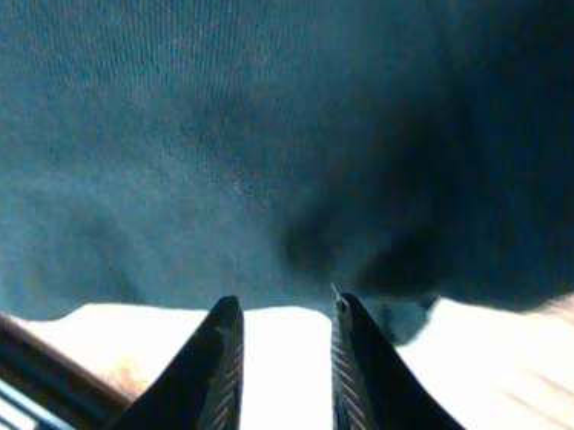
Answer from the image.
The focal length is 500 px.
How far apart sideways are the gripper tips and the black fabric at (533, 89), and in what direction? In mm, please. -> right: 55 mm
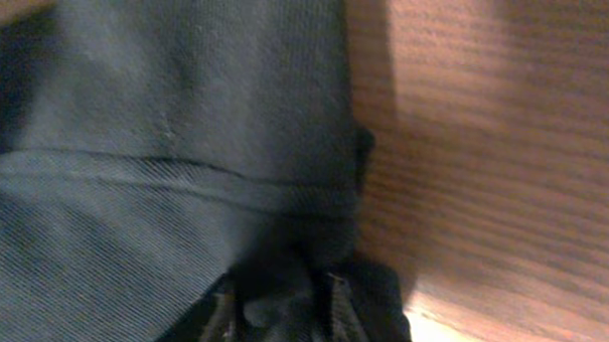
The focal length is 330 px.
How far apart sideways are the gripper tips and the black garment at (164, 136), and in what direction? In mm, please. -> left: 43 mm
